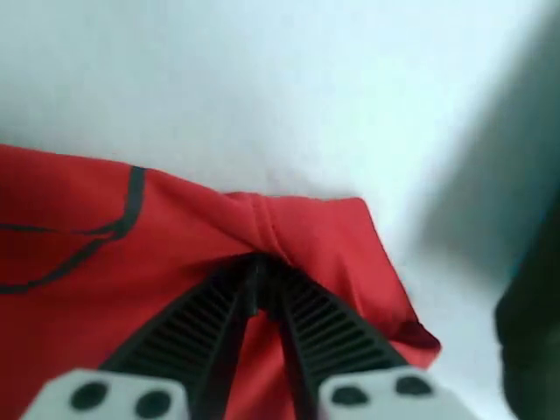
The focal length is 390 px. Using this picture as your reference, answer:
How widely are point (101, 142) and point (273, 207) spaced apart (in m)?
0.050

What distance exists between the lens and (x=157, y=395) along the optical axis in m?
0.072

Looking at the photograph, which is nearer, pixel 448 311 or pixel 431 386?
pixel 431 386

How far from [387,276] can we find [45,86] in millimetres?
109

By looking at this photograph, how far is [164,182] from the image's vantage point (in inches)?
4.30

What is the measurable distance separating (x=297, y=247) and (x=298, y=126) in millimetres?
34

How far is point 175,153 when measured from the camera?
10.9 cm

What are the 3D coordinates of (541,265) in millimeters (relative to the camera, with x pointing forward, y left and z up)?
(87, -55, -12)

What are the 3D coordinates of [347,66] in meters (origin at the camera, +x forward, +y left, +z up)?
(0.102, -0.015, 0.037)

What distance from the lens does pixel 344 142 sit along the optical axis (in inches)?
4.24

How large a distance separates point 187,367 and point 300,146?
2.42 inches

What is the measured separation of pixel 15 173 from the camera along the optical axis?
10.4 centimetres

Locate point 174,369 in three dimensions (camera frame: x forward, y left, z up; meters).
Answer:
(0.084, 0.024, -0.034)

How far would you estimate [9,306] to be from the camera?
0.385 feet

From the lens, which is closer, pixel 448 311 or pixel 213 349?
pixel 213 349

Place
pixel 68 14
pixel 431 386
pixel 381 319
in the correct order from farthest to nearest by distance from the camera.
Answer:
pixel 381 319, pixel 68 14, pixel 431 386

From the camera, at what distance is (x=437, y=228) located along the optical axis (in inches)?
4.53

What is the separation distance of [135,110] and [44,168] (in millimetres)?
28

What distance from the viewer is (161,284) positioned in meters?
0.120

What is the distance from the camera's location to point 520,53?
0.332 ft

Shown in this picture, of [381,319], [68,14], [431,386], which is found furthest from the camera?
[381,319]

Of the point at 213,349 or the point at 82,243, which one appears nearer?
the point at 213,349
